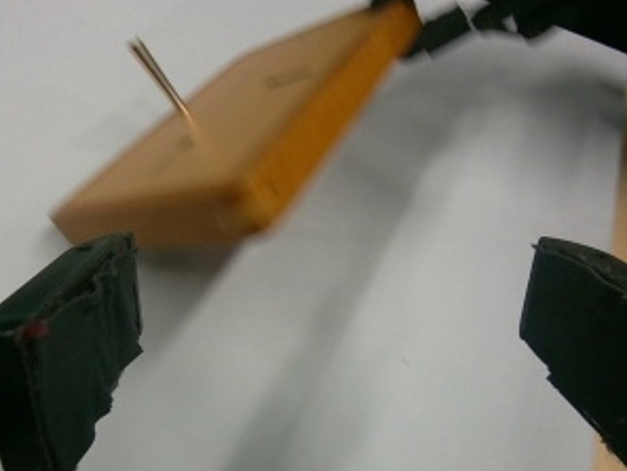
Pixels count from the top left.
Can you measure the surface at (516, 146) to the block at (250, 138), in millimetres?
227

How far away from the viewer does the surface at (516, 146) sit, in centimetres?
32

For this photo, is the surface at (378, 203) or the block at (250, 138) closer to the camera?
block at (250, 138)

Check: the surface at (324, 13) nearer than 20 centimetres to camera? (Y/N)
N

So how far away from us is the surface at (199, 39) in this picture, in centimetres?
33

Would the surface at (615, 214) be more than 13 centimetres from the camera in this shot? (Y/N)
Y

